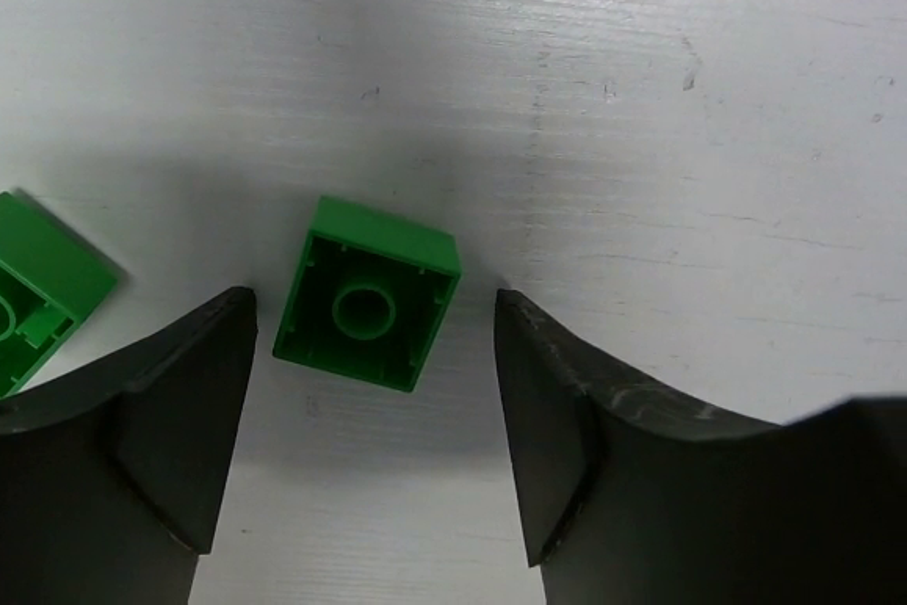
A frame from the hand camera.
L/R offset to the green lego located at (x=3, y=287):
77 mm left
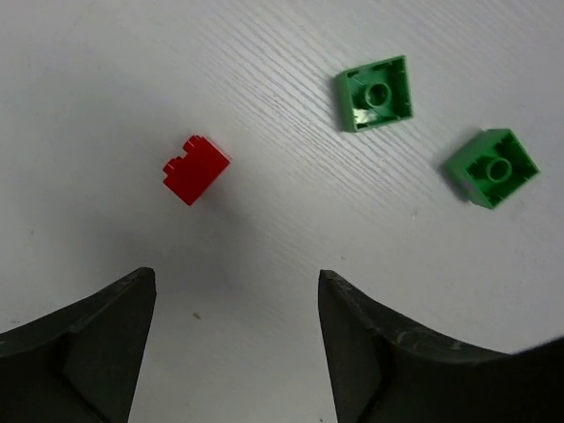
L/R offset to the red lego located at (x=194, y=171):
23 mm left
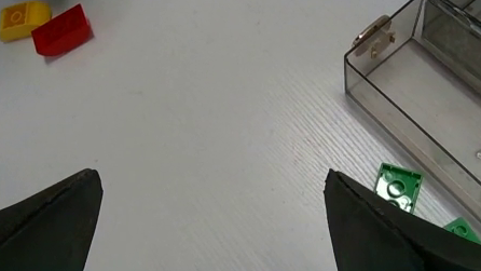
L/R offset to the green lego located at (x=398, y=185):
138 mm right
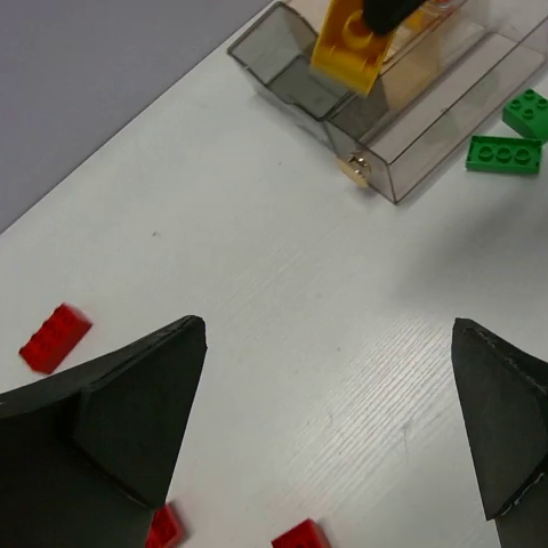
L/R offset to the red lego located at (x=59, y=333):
269 mm left
